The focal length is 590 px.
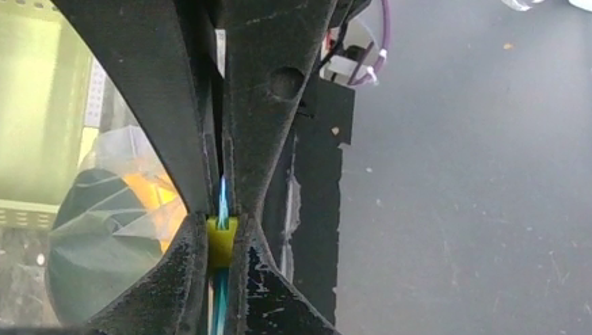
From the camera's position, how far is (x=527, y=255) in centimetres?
64.1

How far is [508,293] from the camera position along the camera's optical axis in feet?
2.005

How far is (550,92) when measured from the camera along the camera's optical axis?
75.5cm

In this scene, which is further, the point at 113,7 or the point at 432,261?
the point at 432,261

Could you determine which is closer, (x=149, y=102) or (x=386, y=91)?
(x=149, y=102)

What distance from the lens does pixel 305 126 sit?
0.579 m

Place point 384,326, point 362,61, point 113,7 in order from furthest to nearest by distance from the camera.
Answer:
point 362,61 → point 384,326 → point 113,7

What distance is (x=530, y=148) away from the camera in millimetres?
704

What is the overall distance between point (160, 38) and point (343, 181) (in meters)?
0.475

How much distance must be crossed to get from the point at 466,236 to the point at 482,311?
75mm

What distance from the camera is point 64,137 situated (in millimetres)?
479

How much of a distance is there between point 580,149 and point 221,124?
70.3 centimetres

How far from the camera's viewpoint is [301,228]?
0.536 meters

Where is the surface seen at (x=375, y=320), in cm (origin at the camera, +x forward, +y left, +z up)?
(53.6, -7.1, -13.8)

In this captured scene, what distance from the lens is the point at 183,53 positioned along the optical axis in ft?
0.367

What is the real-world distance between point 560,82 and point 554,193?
0.166 meters

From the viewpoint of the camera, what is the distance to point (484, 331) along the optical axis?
1.908 ft

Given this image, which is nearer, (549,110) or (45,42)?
(45,42)

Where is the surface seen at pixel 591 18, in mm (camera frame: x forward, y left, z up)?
(855, -417, 211)

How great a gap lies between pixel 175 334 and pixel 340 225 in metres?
0.484

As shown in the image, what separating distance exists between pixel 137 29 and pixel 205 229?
0.156 ft

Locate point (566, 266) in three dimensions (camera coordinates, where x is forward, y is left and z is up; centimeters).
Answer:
(65.8, -29.4, -10.7)

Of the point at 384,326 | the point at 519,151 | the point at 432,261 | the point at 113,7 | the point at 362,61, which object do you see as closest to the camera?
the point at 113,7
